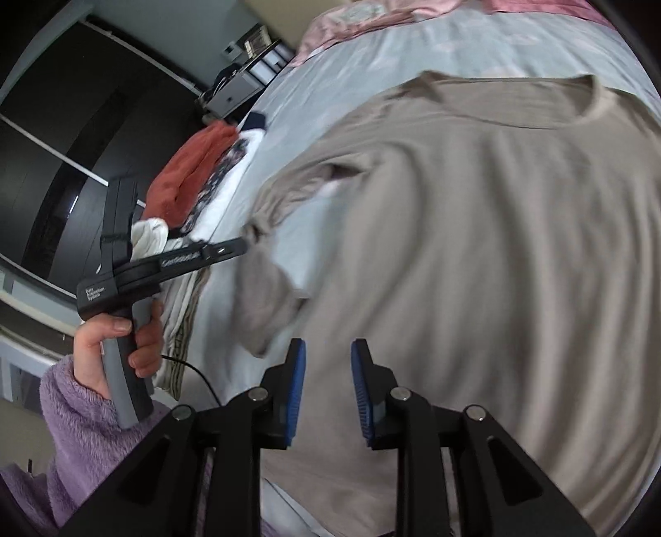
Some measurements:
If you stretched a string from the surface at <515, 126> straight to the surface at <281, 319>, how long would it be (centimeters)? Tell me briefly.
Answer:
Estimated: 31.6 cm.
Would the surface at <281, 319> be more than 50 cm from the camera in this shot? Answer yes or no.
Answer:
no
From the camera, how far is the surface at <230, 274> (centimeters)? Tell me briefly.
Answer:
I'd say 34.9 cm.
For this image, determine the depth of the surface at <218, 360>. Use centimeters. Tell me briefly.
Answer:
Close to 29.8 cm.
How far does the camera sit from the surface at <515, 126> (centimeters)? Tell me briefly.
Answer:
I'd say 16.6 cm.
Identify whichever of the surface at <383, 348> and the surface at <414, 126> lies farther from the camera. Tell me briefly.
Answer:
The surface at <414, 126> is the farther one.
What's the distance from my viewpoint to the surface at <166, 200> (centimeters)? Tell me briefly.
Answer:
The camera is 34.7 cm from the surface at <166, 200>.
